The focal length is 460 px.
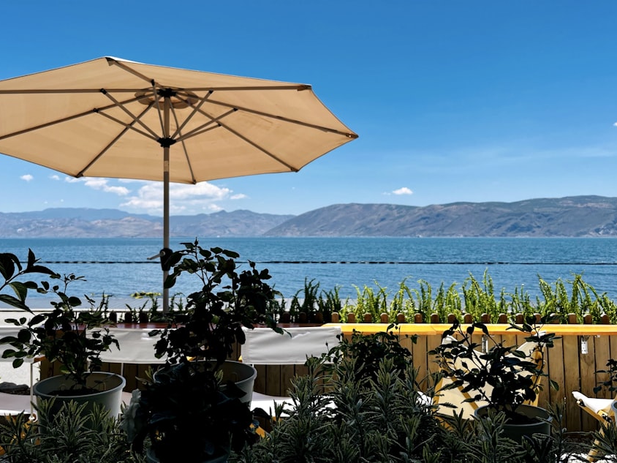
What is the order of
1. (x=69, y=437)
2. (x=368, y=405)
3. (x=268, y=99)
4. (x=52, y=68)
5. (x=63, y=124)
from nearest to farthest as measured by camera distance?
(x=69, y=437)
(x=368, y=405)
(x=52, y=68)
(x=268, y=99)
(x=63, y=124)

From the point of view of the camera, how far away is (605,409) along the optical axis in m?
3.02

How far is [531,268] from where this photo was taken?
158 ft

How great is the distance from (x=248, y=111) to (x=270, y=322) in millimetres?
2821

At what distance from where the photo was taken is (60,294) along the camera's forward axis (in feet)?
5.92

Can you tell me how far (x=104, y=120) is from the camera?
396 cm

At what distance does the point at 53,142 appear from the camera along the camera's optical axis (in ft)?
13.2

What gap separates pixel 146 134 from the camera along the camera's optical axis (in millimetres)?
3772

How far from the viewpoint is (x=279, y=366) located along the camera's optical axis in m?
3.57

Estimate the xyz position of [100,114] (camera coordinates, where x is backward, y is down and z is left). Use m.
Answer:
(-3.84, -0.98, 1.75)

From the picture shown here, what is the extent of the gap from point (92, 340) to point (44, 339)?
22cm

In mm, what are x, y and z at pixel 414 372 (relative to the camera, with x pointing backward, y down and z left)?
(-1065, 321, -241)

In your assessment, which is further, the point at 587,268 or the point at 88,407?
the point at 587,268

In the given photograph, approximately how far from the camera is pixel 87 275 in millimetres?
42640

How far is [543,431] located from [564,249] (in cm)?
8679

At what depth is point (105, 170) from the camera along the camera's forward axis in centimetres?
470

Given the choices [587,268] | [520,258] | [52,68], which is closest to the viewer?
[52,68]

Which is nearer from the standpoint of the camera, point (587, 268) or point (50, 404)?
point (50, 404)

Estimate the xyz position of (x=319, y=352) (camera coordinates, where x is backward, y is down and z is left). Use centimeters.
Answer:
(-316, 82, -7)

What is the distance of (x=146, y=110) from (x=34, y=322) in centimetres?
238

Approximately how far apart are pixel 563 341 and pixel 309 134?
2.53 m

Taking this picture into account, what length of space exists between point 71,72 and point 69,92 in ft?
1.89

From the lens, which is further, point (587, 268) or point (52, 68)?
point (587, 268)
